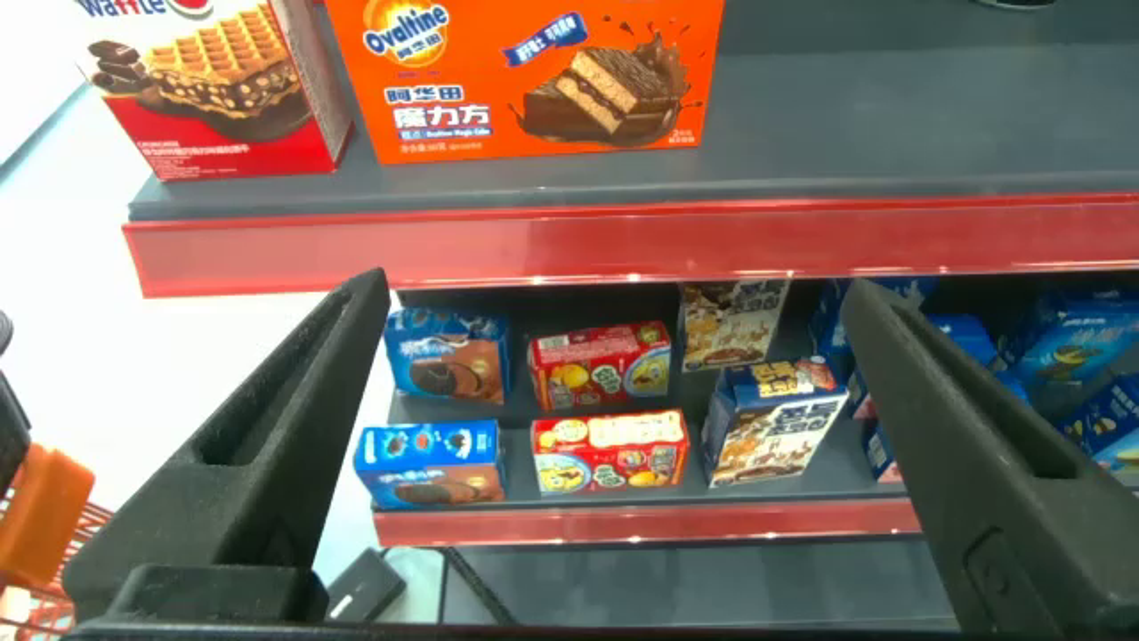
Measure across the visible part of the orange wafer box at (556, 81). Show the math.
Actual span ~ 16.3 cm
Endpoints: (353, 81), (710, 81)
Span in the image = 710 - 353 = 357 px
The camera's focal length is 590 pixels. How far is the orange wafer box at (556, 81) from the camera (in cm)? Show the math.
Distance = focal length * actual span / span in the image = 590 * 16.3 / 357 = 26.9 cm
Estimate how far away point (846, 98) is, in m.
0.339
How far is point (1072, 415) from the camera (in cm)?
60.7
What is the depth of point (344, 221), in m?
0.278
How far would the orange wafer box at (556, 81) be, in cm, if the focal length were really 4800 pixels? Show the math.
Distance = focal length * actual span / span in the image = 4800 * 16.3 / 357 = 219.2 cm
